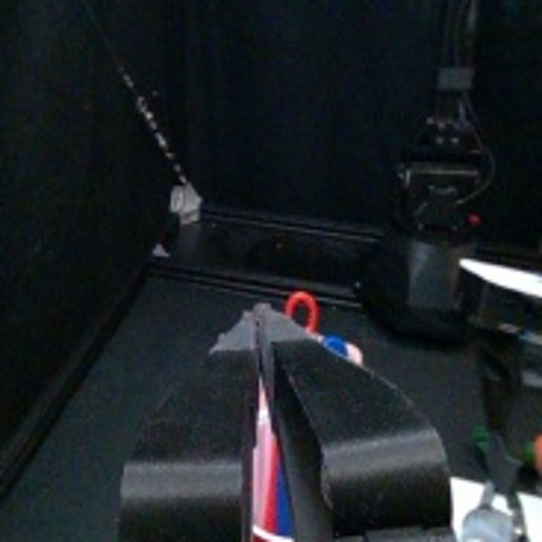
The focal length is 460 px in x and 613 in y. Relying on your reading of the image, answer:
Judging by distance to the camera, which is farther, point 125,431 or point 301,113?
point 301,113

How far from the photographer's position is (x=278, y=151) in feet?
2.559

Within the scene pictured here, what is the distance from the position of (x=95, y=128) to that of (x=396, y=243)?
0.403 metres

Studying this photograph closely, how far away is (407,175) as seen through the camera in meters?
0.595

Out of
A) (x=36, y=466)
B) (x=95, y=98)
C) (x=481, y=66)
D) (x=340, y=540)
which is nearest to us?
(x=340, y=540)

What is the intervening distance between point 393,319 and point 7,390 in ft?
1.458

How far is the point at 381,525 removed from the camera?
2.86 inches

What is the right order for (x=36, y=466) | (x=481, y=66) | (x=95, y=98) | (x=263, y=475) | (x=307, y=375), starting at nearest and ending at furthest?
1. (x=307, y=375)
2. (x=263, y=475)
3. (x=36, y=466)
4. (x=95, y=98)
5. (x=481, y=66)

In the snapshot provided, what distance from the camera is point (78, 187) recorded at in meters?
0.523

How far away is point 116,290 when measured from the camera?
2.030 feet

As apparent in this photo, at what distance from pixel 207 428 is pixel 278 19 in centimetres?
71.0

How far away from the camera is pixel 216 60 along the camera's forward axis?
2.467ft

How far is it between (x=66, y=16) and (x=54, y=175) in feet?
0.422

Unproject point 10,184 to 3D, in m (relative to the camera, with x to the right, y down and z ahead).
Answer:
(-0.247, -0.062, 0.421)

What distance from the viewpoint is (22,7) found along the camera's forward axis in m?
0.414

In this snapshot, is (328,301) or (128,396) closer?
(128,396)

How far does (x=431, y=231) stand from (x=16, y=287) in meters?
0.484

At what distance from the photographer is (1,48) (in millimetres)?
396

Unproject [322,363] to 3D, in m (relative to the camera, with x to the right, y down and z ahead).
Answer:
(0.011, 0.015, 0.102)

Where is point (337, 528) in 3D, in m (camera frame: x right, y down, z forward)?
(0.010, 0.030, 0.072)

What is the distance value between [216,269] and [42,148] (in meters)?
0.286

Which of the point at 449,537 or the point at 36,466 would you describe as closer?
the point at 449,537

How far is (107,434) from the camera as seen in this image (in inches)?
18.58
